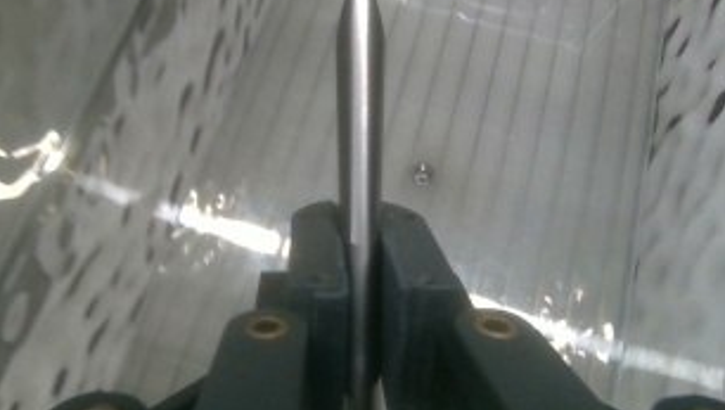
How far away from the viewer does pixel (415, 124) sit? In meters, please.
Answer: Approx. 0.188 meters.
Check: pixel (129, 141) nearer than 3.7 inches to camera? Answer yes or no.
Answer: No.
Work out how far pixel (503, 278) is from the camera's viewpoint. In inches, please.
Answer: Approx. 6.8 inches.
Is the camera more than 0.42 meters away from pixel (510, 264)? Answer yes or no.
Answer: No.
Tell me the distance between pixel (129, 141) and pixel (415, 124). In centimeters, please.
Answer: Approx. 10.2 centimeters.
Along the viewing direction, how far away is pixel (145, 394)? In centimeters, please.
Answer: Approx. 15.0 centimeters.
